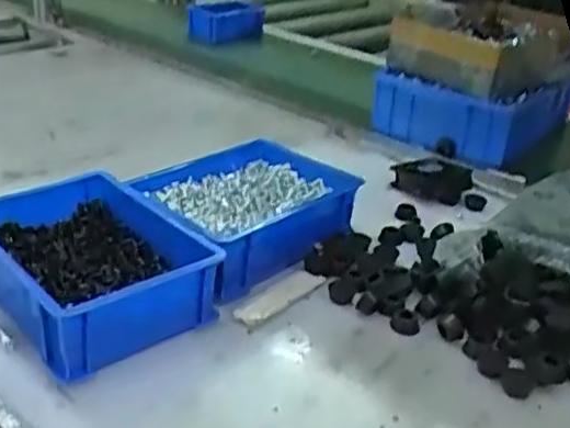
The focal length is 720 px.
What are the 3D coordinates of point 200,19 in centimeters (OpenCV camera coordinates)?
(-17.7, -40.4, 149.8)

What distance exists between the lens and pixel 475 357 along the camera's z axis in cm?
57.9

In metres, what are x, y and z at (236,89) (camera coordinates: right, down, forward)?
(-0.081, -0.207, 1.199)

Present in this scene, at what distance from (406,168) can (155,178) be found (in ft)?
1.03

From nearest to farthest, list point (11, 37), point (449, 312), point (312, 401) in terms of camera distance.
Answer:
point (312, 401), point (449, 312), point (11, 37)

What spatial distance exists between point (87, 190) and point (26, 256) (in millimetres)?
89

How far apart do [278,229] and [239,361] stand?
13.5 centimetres

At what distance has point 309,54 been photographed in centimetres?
137.4

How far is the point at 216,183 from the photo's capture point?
0.73 m

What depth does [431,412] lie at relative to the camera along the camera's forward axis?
518 millimetres

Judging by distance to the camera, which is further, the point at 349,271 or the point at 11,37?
the point at 11,37

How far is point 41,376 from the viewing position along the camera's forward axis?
0.51 metres

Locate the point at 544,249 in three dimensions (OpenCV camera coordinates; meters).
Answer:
(0.219, 0.030, 0.614)

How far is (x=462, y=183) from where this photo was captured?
835mm

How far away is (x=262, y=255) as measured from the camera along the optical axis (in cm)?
62.7

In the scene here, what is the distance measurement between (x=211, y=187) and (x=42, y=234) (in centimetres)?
17.2

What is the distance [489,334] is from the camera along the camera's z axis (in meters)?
0.59

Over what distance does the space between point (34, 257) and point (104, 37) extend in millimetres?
804

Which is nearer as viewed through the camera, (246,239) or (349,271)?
(246,239)

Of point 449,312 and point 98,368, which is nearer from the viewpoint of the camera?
point 98,368

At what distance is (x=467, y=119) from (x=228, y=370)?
1.731 feet

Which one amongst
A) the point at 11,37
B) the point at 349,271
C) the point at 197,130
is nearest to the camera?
the point at 349,271

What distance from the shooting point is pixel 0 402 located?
1.600 ft
